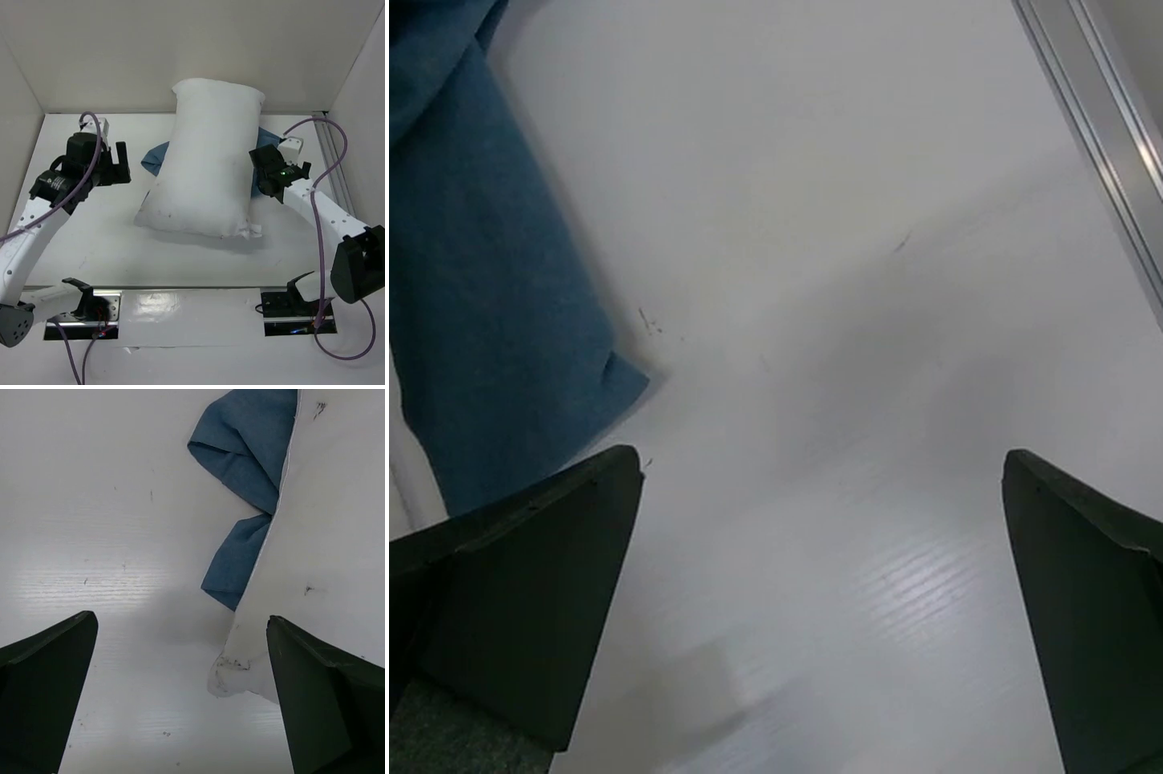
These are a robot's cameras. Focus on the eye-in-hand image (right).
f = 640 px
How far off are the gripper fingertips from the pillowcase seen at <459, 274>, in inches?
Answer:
6.5 in.
